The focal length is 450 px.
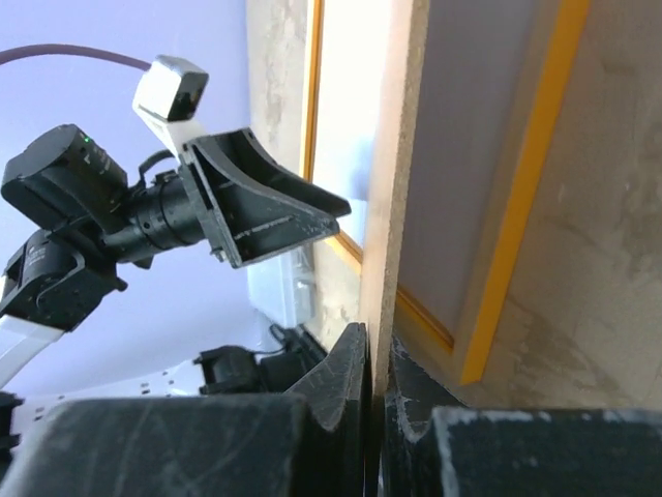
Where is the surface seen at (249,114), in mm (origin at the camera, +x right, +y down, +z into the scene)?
(-141, -236, 814)

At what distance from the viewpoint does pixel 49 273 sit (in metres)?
0.38

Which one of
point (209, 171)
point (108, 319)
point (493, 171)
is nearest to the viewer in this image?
point (493, 171)

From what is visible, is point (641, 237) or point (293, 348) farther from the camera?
point (293, 348)

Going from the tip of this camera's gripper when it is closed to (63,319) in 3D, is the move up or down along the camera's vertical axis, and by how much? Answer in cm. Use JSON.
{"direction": "down", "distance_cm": 3.2}

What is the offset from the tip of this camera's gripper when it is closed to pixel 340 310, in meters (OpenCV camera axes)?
(-0.002, 0.044, 0.382)

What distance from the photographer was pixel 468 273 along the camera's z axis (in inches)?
11.86

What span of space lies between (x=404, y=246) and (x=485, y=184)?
112mm

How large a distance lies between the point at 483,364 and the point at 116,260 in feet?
1.02

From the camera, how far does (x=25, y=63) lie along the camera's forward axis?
697 millimetres

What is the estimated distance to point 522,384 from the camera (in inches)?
10.44

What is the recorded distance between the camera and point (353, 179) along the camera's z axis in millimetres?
448

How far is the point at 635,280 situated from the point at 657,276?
1.0 cm

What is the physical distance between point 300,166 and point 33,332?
31.2cm

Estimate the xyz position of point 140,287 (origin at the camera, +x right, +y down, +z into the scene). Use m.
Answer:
(-0.335, 0.069, 0.833)

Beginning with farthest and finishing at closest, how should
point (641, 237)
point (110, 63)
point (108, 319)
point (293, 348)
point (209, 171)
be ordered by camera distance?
point (108, 319) → point (110, 63) → point (293, 348) → point (209, 171) → point (641, 237)

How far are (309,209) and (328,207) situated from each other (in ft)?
0.17

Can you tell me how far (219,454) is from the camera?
3.2 centimetres

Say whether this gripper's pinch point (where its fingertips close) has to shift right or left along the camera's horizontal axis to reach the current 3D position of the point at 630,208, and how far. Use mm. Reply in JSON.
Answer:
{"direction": "right", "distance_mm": 122}

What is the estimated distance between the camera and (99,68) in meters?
0.73

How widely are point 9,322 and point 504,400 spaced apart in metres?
0.40

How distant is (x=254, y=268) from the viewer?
2.360 ft

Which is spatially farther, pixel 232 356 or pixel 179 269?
pixel 179 269

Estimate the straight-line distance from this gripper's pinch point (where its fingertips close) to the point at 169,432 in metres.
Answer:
0.12

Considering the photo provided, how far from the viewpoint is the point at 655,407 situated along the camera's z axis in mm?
189

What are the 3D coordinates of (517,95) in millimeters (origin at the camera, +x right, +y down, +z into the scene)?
(106, -87, 245)
